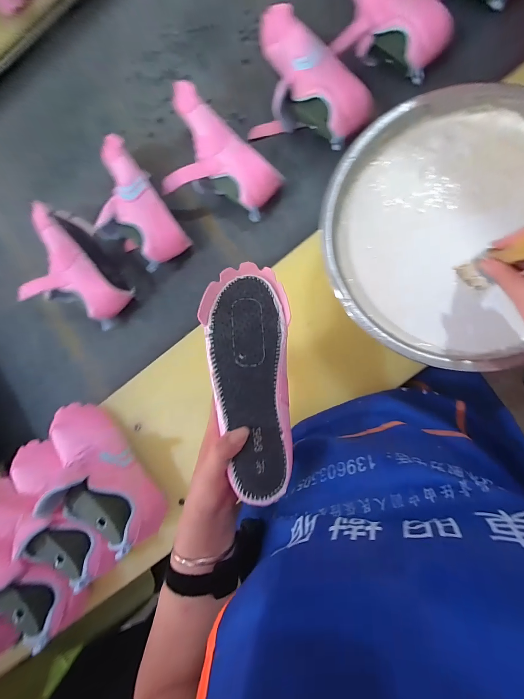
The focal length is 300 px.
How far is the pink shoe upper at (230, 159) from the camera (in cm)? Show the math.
Edges: (172, 84), (277, 192)
Real size ≈ 25.8 cm
Apparent size = sqrt((277 - 172)^2 + (192 - 84)^2) = 151 px
Distance from the camera = focal length * real size / apparent size = 300 * 25.8 / 151 = 51.3 cm
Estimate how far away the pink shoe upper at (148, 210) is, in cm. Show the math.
Edges: (103, 139), (179, 256)
Real size ≈ 25.3 cm
Apparent size = sqrt((179 - 103)^2 + (256 - 139)^2) = 140 px
Distance from the camera = focal length * real size / apparent size = 300 * 25.3 / 140 = 54.2 cm
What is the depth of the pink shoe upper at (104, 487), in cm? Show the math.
Edges: (48, 438), (166, 504)
Real size ≈ 20.1 cm
Apparent size = sqrt((166 - 48)^2 + (504 - 438)^2) = 135 px
Distance from the camera = focal length * real size / apparent size = 300 * 20.1 / 135 = 44.7 cm
